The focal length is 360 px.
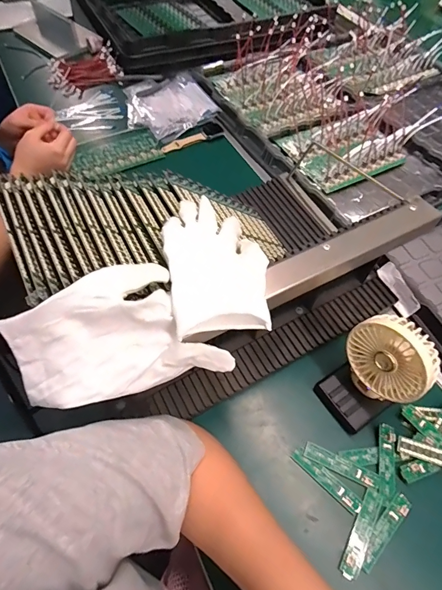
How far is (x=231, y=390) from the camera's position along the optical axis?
0.427 m

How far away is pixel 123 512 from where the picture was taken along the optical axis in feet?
0.757

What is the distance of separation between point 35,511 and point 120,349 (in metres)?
0.133

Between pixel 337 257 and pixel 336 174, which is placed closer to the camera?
pixel 337 257

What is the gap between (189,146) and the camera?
27.32 inches

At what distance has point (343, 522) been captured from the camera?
1.231 ft

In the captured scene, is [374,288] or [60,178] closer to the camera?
[60,178]

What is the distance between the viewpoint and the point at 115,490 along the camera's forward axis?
23.1 cm

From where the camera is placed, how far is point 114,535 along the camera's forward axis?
0.223m

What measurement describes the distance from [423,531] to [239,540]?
226 millimetres

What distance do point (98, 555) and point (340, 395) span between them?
0.306 metres

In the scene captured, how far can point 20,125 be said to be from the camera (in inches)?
23.39

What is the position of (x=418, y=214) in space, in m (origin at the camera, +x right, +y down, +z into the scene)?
(0.211, -0.086, 0.385)

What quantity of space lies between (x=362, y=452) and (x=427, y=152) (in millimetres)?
567

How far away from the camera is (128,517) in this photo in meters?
0.235

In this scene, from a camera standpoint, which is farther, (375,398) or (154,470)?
(375,398)

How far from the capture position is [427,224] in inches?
14.84

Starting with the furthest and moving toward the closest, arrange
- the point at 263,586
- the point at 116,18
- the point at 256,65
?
the point at 116,18 → the point at 256,65 → the point at 263,586

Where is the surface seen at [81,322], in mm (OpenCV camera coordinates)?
(-107, 22, 277)

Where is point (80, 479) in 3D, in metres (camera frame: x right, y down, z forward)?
(-0.081, 0.106, 0.207)

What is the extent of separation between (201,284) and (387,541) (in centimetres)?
32.3

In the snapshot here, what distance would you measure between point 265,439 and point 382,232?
0.264m

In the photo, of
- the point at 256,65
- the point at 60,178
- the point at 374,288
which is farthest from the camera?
the point at 256,65
